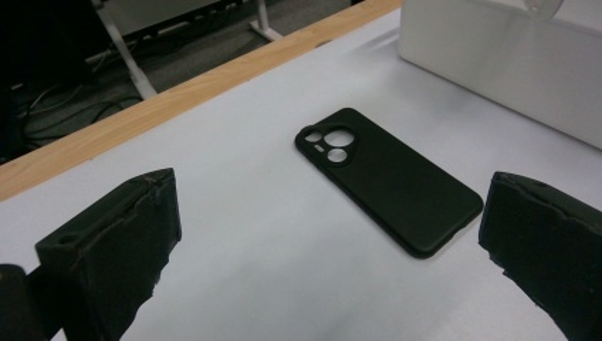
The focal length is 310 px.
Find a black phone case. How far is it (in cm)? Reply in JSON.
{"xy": [419, 202], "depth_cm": 24.3}
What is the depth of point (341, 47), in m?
0.425
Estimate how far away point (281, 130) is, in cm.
32.5
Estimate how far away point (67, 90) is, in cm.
162.4
